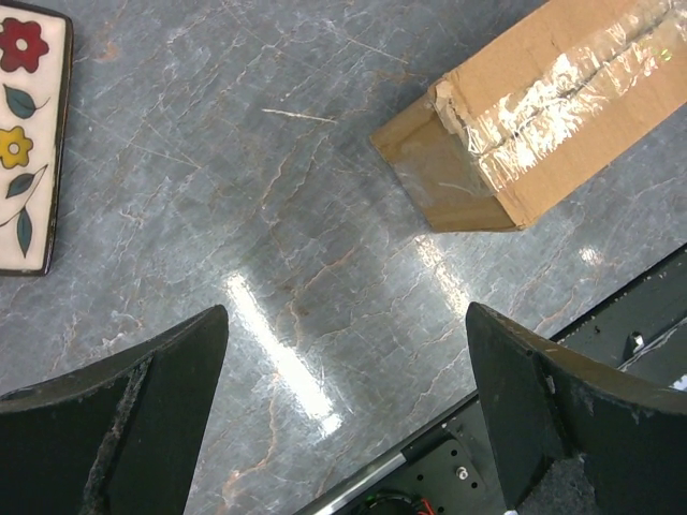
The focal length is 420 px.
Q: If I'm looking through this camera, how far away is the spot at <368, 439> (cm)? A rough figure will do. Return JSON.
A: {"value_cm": 40}
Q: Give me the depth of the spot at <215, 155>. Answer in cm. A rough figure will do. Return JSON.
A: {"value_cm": 37}
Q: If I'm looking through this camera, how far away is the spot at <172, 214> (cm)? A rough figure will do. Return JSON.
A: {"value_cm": 37}
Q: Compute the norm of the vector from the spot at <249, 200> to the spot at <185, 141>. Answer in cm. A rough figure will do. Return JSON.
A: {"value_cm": 7}
